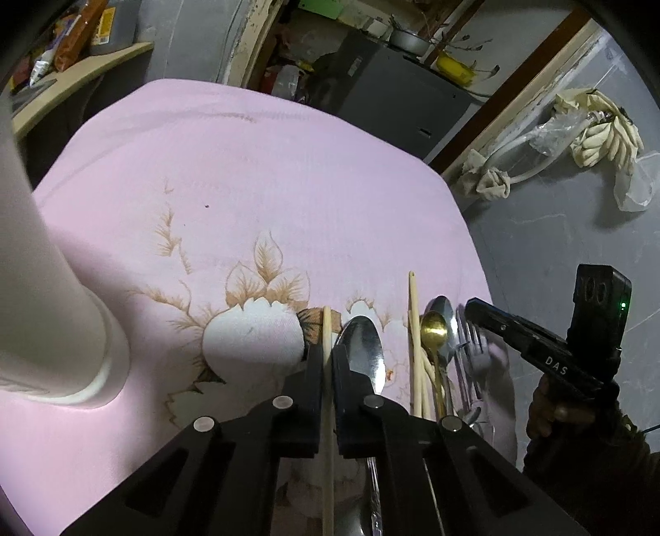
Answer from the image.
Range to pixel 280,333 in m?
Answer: About 0.128 metres
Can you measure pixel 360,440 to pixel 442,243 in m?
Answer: About 0.238 metres
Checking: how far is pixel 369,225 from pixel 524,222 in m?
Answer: About 0.679 metres
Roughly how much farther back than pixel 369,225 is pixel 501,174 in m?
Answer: About 0.327 metres
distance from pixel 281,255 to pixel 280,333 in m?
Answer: About 0.050 metres
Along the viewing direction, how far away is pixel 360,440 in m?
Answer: About 0.065 metres
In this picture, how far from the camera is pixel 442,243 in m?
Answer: About 0.252 metres
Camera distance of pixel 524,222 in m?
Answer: About 0.568 metres
